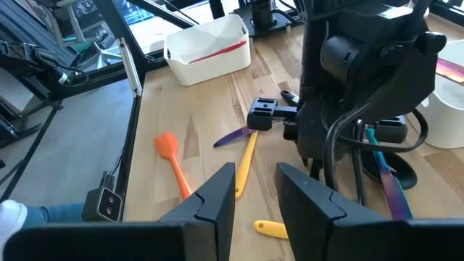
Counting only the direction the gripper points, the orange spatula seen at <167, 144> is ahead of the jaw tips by 31 centimetres.
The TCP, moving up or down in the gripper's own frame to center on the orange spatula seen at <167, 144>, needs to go 12 centimetres down.
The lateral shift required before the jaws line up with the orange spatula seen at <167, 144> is 14 centimetres to the left.
